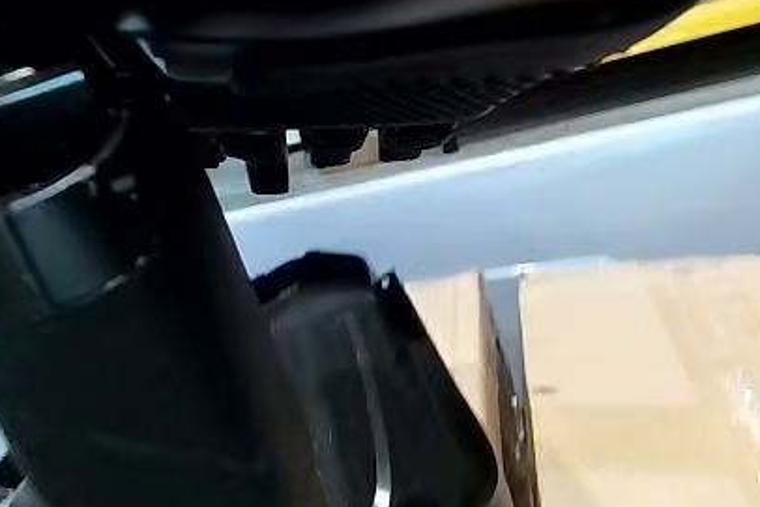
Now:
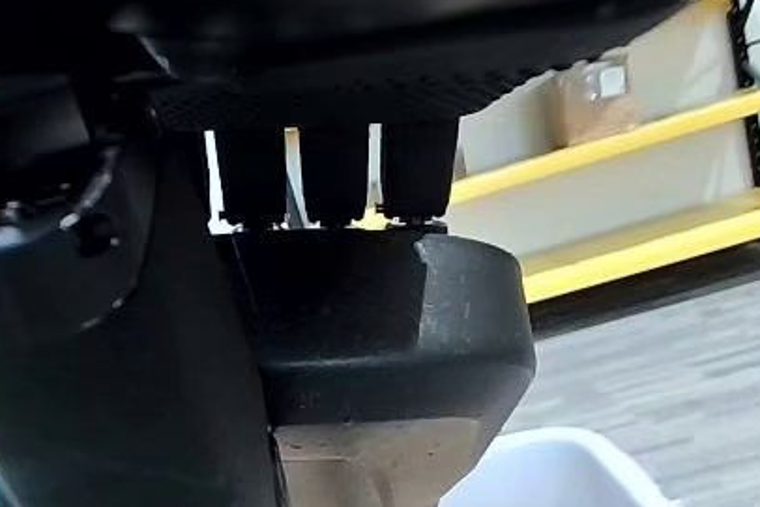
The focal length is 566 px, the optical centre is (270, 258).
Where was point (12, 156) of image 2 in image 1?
on the gripper
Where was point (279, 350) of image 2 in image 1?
moved
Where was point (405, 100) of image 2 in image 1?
on the gripper
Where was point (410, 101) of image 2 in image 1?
on the gripper
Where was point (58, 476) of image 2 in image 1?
on the gripper
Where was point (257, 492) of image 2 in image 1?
on the gripper
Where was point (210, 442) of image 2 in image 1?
on the gripper
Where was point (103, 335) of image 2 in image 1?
on the gripper
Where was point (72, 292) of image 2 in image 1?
on the gripper
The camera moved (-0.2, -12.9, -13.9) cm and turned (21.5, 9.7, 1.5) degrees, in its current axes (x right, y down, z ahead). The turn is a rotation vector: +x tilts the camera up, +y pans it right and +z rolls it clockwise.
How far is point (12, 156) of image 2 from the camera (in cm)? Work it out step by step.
Same point in image 1: it moves with the camera, so can't triangulate
Depth by eye ≈ 6.0 cm
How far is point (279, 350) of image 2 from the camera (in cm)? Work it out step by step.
Same point in image 1: it moved, so can't triangulate
Depth by eye ≈ 8.2 cm
